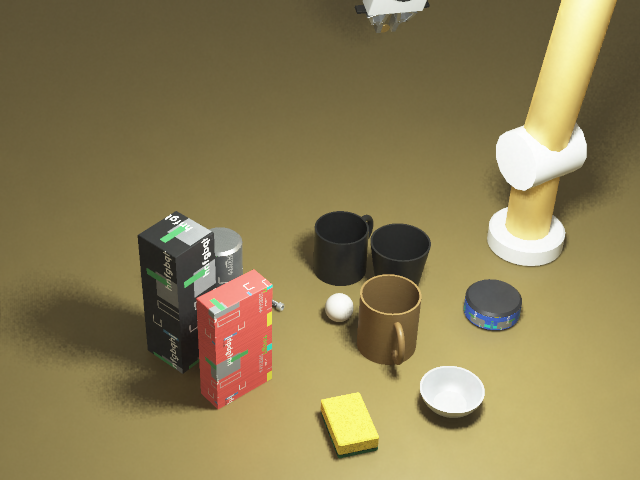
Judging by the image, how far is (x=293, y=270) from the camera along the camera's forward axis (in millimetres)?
1818

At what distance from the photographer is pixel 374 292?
5.508ft

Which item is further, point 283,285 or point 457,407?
point 283,285

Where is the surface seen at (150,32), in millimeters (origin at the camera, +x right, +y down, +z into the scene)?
(-352, -431, 2397)

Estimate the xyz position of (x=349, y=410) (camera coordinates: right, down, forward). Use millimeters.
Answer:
(40, 229, 1554)

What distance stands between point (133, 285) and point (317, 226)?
298 millimetres

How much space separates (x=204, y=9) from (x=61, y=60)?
0.352m

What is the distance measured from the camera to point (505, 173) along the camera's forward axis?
1.784 m

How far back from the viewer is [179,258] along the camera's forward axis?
1508 mm

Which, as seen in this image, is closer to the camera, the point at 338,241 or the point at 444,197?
the point at 338,241

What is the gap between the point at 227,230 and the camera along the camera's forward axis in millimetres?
1696

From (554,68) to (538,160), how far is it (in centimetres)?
15.0

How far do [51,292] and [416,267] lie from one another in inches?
21.88

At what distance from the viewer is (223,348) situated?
1.521 m

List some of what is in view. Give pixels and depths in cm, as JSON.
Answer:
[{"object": "mug", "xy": [338, 256], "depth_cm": 175.5}, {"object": "bowl", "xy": [451, 391], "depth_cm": 161.8}]

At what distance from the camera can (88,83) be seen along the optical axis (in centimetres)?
223.4

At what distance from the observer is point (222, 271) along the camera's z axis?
5.493 feet
